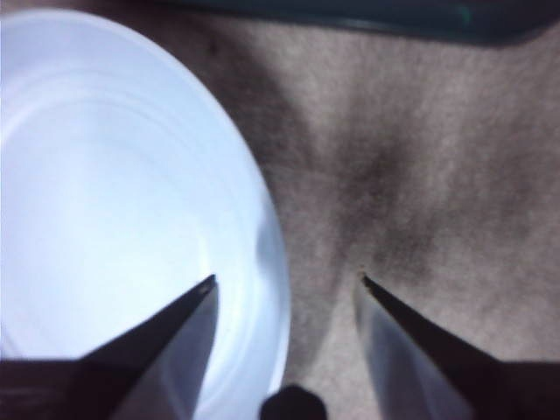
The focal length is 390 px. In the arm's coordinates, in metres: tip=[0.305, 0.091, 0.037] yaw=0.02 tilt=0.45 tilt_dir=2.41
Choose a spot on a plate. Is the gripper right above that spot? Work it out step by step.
Plate: pixel (135, 192)
Going straight down, the gripper lands at: (312, 283)
Gap right in the image ≈ -0.073 m
Gap up in the image ≈ 0.032 m
Image right, in the arm's axes = (cos(yaw), sin(yaw)) = (cos(0.02), sin(0.02)) = (1.000, 0.020)
Image up, in the arm's axes = (-sin(yaw), cos(yaw)) = (-0.020, 1.000)
Move = gap right × image right + gap up × image up = -0.073 × (1.000, 0.020) + 0.032 × (-0.020, 1.000) = (-0.074, 0.031) m
Target = tip + move = (0.305, 0.091) + (-0.074, 0.031) = (0.231, 0.122) m
Length of the move = √((-0.074)² + 0.031²) = 0.080 m
Lined up (within 0.02 m)? 0.080 ≥ 0.02, so no
